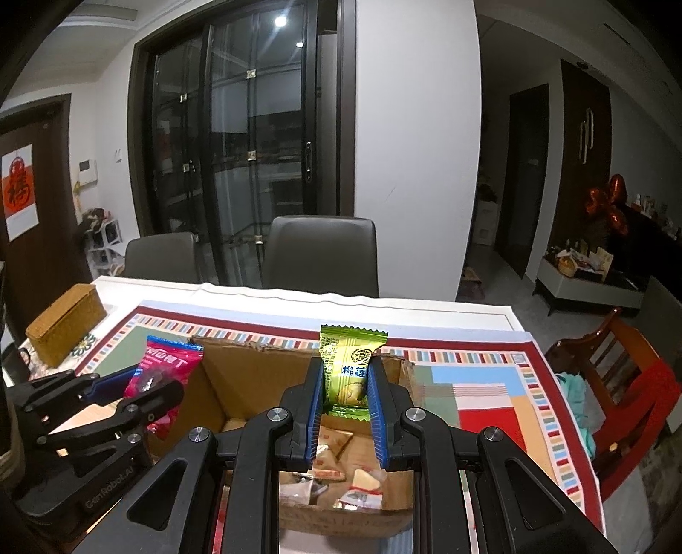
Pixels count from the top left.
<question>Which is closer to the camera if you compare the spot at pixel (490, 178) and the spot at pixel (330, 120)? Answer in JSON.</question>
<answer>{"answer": "spot at pixel (330, 120)"}</answer>
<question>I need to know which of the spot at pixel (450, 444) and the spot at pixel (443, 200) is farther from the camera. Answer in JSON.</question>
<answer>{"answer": "spot at pixel (443, 200)"}</answer>
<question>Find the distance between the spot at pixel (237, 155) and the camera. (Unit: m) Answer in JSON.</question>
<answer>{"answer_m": 1.254}</answer>
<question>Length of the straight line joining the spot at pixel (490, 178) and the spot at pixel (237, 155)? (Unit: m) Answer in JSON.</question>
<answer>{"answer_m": 3.073}</answer>
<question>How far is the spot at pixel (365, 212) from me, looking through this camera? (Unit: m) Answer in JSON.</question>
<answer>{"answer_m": 1.226}</answer>
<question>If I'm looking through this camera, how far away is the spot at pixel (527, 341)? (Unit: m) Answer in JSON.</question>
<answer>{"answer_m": 0.452}</answer>
